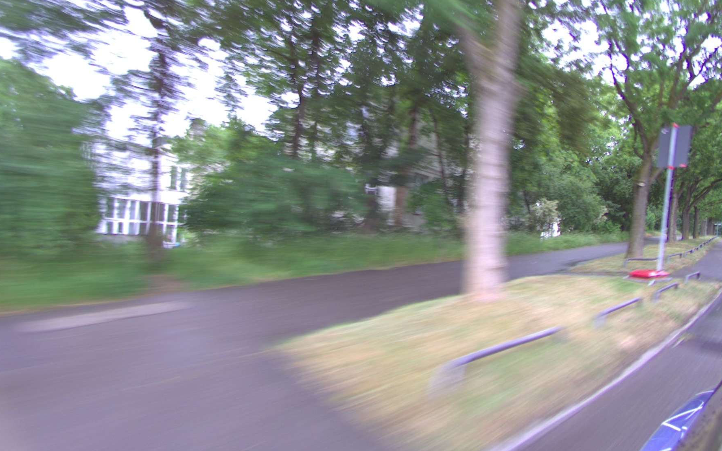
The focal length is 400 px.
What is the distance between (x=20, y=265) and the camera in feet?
18.7

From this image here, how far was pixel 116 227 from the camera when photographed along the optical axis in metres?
7.12

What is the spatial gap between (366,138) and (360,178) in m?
1.88

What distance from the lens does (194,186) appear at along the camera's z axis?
1143cm

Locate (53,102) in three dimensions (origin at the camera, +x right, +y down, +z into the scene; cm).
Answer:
(-468, -180, 601)

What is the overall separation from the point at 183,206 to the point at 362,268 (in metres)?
5.37

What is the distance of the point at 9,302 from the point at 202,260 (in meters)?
2.82

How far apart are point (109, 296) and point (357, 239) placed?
20.8 feet

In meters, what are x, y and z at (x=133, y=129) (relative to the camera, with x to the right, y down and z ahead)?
(-6.09, -2.47, 10.62)

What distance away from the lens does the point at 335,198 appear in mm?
10075

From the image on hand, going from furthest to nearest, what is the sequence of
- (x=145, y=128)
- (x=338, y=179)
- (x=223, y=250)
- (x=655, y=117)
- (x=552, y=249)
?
(x=552, y=249) → (x=655, y=117) → (x=145, y=128) → (x=338, y=179) → (x=223, y=250)

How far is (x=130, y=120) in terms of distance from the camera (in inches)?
408

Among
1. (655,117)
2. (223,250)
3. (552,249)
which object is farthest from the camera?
(552,249)

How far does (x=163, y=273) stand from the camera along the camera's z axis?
7.72m

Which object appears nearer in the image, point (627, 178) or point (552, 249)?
point (552, 249)

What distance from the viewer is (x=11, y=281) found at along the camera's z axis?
18.0 ft

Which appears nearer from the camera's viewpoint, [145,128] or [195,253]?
[195,253]

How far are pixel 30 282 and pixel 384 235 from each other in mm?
8059

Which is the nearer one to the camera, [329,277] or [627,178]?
[329,277]

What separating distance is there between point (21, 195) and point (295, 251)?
203 inches

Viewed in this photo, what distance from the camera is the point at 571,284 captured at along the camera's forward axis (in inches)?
307

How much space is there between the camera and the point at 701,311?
706 cm

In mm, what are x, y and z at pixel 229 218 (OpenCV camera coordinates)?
(-3596, -177, 10923)
